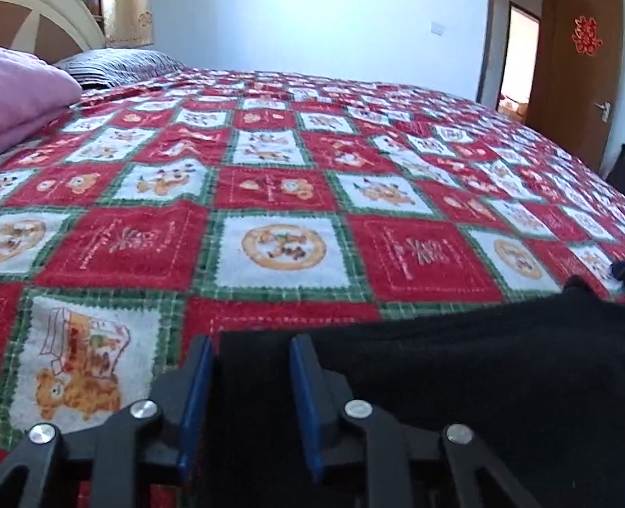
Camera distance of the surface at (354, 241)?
22.5cm
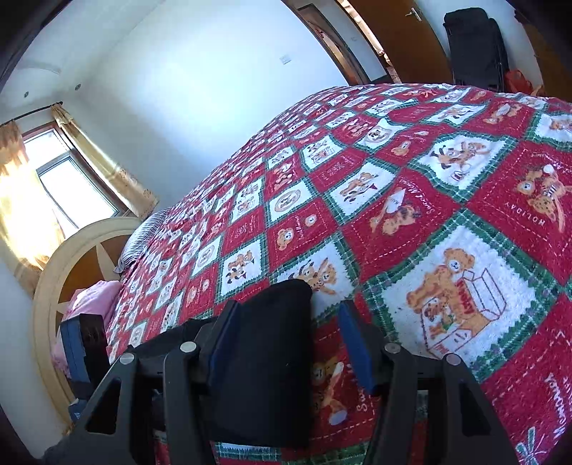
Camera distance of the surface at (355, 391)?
9.8cm
